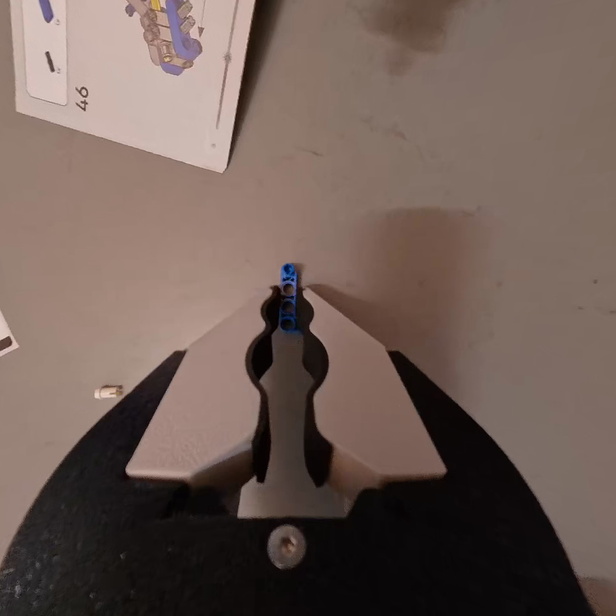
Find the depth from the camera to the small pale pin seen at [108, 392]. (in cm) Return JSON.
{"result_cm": 14.6}
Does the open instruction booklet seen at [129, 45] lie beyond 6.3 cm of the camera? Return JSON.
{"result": true}
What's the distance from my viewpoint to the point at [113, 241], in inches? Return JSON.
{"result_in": 6.0}
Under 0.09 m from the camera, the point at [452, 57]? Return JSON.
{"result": false}
